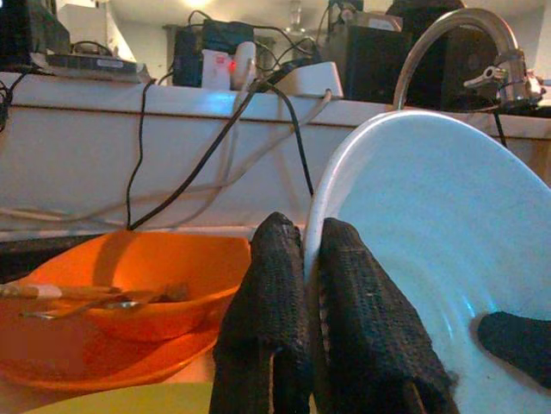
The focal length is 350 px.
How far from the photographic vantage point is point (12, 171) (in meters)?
0.423

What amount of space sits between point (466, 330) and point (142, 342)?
0.234 meters

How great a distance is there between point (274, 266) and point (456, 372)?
13.3cm

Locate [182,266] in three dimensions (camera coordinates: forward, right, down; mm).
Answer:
(376, -104, 64)

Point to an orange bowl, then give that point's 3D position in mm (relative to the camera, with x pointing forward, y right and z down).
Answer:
(138,275), at (364, -147, 71)

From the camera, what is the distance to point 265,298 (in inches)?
2.45

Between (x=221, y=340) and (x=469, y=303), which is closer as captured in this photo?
(x=221, y=340)

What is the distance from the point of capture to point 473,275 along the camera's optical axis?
0.166 metres

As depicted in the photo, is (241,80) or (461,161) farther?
(241,80)

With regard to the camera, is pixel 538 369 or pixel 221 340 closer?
pixel 221 340

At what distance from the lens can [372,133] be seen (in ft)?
0.373

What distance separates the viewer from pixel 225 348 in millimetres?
63

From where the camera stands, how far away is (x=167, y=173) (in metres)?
0.464

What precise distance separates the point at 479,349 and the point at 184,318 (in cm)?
20.3

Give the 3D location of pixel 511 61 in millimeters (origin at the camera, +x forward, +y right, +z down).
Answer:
(344, 235, -147)

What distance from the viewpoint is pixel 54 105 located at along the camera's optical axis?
0.416 meters

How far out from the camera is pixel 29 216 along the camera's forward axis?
1.419ft

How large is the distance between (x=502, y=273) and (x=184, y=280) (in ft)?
0.965
